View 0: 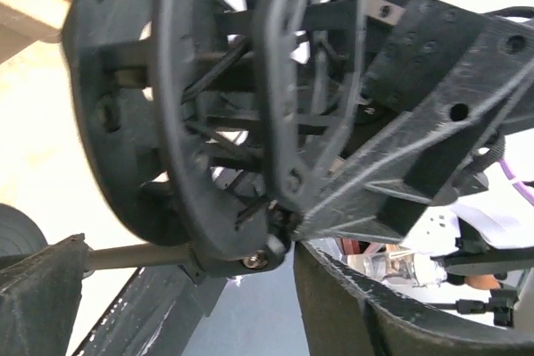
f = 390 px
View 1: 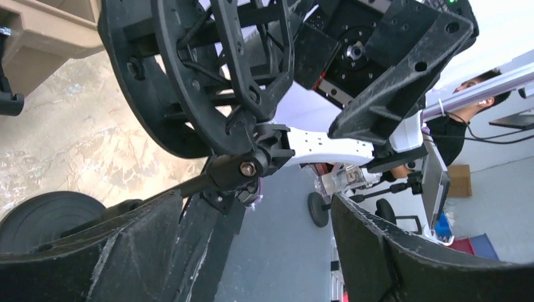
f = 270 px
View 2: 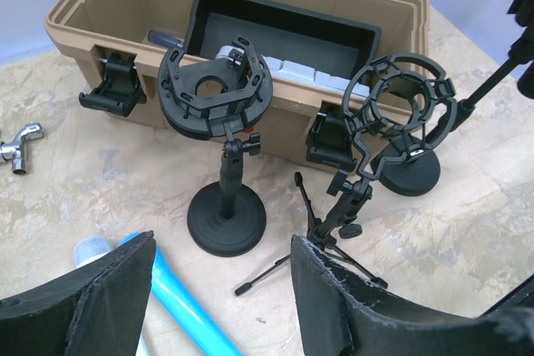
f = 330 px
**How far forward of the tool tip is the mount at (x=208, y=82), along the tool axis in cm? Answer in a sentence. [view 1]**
For the fingertips to be even with the mount at (x=208, y=82), the arm must advance 0.9 cm.

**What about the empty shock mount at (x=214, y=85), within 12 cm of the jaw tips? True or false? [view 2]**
False.

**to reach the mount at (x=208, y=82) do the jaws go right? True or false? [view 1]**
False.

